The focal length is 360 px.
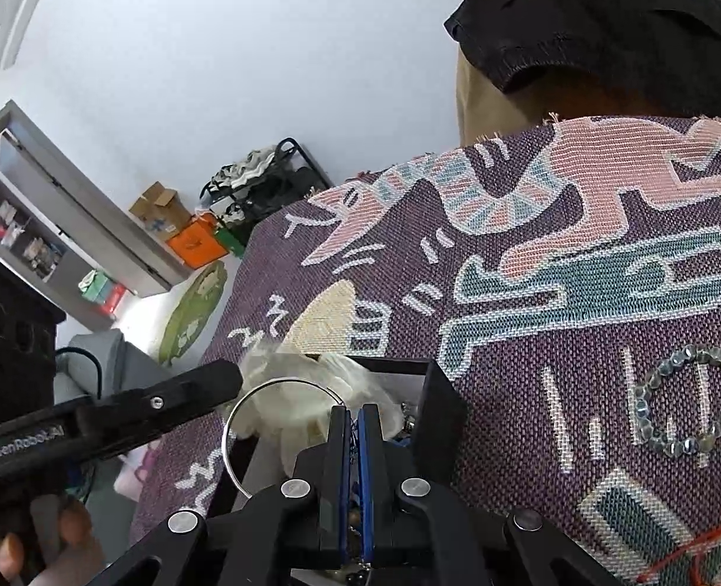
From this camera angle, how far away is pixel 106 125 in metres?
1.70

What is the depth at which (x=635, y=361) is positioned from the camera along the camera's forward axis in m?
0.15

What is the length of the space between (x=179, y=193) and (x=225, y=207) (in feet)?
1.62

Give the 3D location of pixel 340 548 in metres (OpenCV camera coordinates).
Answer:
(-0.004, 0.055, 0.064)

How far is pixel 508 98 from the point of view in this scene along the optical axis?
0.39 metres

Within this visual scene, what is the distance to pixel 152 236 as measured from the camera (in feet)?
7.62

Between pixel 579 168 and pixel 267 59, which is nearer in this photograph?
pixel 579 168

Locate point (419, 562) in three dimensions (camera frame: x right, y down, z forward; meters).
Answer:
(0.013, 0.058, 0.062)

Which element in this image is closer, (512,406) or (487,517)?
(487,517)

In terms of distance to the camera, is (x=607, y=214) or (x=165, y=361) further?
(x=165, y=361)

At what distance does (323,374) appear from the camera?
0.17 meters

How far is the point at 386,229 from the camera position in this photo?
330 millimetres

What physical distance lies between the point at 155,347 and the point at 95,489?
130.9 centimetres

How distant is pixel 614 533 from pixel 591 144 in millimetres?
276

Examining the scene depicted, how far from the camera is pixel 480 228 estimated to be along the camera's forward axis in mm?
271

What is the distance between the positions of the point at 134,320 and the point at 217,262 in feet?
3.74

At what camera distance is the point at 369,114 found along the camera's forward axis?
152.6 centimetres

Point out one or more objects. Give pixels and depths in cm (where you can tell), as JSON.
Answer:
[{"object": "box", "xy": [440, 408], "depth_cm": 15.2}, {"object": "thin silver hoop bangle", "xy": [230, 420]}, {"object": "grey bead bracelet", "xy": [688, 400]}]
